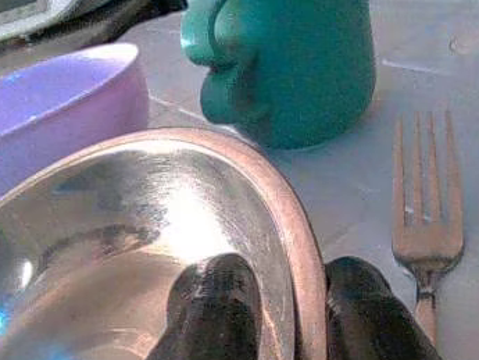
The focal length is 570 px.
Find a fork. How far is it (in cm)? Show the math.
Pixel: (428, 245)
Edges: (393, 227), (461, 227)
Span in pixels = 461 - 393 = 68 px
True span ≈ 2.0 cm
Depth = focal length · true span / span in pixels = 570 · 2.0 / 68 = 16.8 cm
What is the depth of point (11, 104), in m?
0.302
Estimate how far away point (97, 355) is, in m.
0.170
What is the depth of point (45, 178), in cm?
17.8
